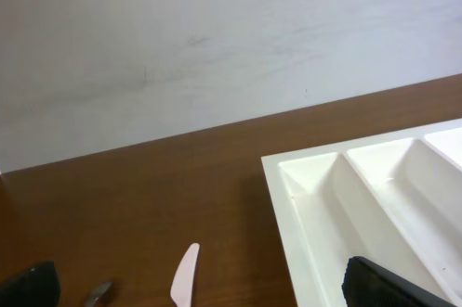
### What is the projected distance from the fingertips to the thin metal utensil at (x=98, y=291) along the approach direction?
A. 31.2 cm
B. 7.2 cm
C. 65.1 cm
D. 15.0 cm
D

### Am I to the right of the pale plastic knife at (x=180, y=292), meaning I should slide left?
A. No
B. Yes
B

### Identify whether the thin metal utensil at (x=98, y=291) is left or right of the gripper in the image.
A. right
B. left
B

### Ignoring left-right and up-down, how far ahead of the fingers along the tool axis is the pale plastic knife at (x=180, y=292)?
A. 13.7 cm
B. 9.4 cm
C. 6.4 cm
A

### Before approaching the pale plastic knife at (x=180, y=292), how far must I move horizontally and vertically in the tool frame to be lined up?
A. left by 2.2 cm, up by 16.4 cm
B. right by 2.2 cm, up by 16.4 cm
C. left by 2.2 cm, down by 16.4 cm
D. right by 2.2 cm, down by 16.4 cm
C

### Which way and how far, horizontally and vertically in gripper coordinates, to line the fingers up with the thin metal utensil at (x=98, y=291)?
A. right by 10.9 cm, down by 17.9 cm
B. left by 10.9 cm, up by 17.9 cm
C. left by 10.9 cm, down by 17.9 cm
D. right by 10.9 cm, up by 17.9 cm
C

